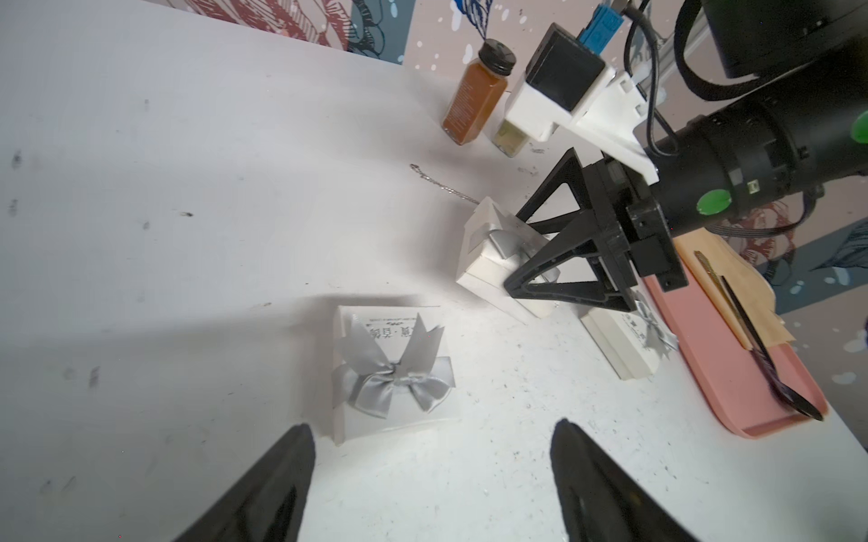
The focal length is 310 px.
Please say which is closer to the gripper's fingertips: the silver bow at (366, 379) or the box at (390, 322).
The silver bow
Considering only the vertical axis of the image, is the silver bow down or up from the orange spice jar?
Down
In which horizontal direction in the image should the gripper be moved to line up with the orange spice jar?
Right
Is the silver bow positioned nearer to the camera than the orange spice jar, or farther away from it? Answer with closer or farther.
Closer
